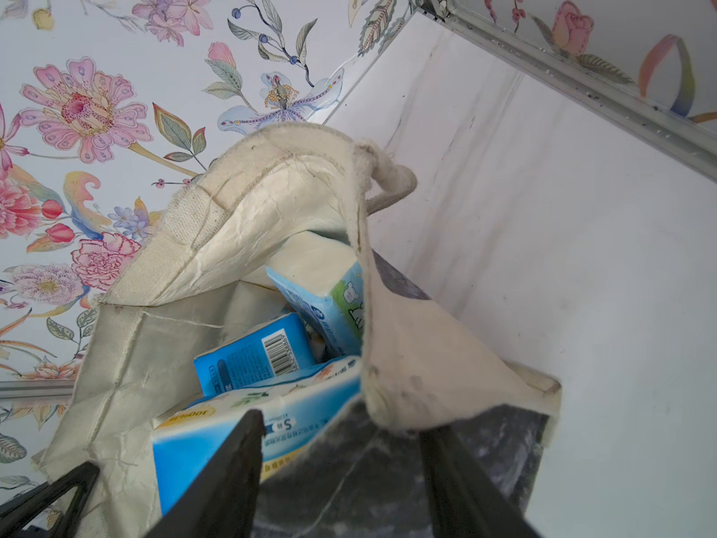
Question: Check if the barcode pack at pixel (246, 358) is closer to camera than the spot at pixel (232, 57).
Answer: yes

